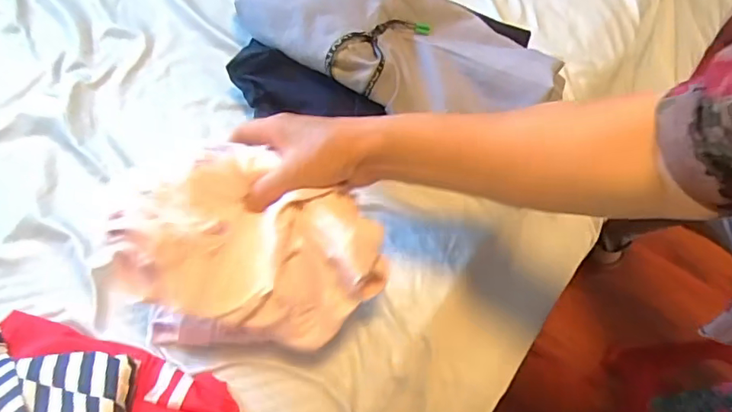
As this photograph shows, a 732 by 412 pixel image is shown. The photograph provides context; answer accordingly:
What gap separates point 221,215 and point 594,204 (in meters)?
0.280

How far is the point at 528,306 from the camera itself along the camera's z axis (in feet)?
1.998

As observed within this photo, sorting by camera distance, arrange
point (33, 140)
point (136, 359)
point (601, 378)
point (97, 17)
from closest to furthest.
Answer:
point (136, 359)
point (33, 140)
point (97, 17)
point (601, 378)

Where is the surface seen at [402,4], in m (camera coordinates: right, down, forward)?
(0.037, -0.207, 0.537)

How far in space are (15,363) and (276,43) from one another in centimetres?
36.6

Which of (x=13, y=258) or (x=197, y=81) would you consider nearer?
(x=13, y=258)

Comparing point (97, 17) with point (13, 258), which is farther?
point (97, 17)

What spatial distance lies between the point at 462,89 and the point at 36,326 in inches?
17.61

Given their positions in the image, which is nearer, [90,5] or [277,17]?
[277,17]

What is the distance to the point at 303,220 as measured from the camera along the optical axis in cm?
40.4

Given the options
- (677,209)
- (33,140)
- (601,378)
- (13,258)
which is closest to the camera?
(677,209)

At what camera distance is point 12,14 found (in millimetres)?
629

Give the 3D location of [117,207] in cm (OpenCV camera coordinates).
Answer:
(-25.3, 0.1, 53.2)

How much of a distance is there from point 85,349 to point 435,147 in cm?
33.2

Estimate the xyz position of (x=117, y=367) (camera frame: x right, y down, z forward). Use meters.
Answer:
(-0.202, 0.131, 0.425)

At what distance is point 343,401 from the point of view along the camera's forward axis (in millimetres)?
465

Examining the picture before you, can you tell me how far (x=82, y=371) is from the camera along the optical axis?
0.415 metres

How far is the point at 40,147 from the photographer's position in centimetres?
55.1

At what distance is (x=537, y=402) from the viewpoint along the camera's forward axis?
3.188ft

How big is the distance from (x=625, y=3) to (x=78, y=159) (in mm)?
696

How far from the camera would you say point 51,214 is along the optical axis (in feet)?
1.688

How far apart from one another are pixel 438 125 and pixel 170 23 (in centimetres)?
40.4

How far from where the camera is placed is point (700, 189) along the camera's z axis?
1.085 feet
